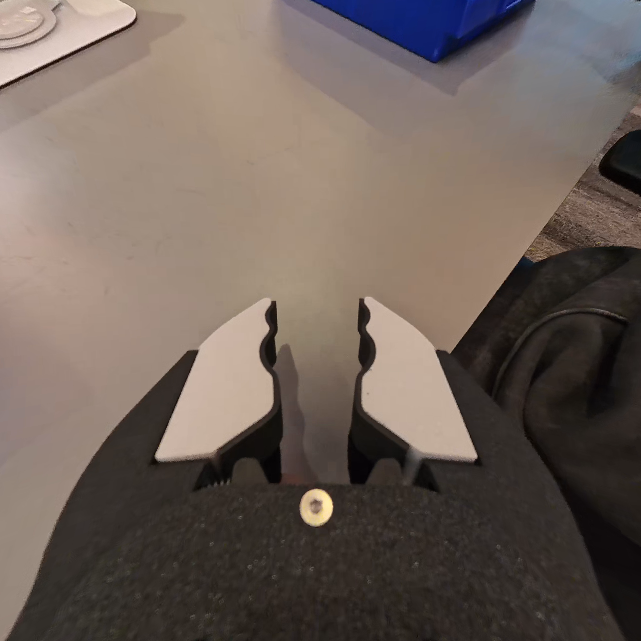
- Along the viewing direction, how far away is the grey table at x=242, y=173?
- 22.3 cm
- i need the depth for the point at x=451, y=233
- 19.5 cm
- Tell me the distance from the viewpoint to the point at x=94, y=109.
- 25.8 cm
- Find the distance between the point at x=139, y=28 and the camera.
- 31.2 cm
